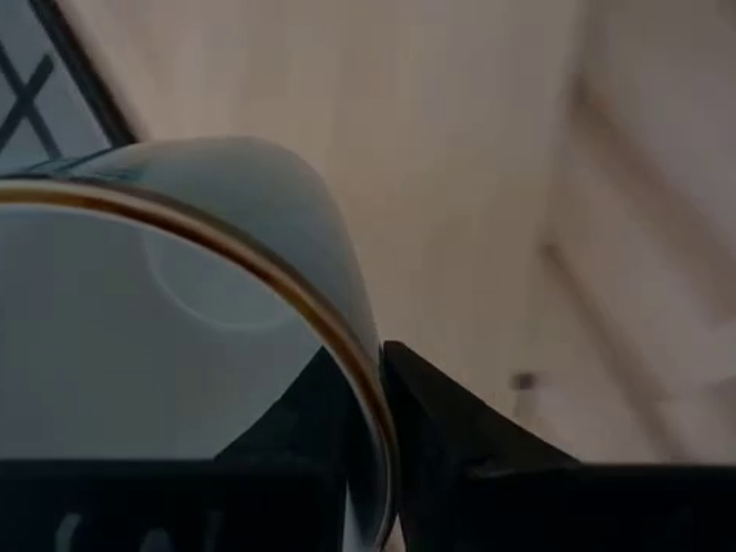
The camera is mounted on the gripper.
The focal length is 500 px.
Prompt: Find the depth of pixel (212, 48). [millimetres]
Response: 399 mm

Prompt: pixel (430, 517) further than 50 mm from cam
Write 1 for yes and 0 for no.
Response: 1

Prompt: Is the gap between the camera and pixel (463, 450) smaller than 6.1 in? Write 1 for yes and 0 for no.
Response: 1

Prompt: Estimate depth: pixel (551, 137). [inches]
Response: 12.5 in

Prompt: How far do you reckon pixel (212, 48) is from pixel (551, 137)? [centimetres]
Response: 27.4 cm

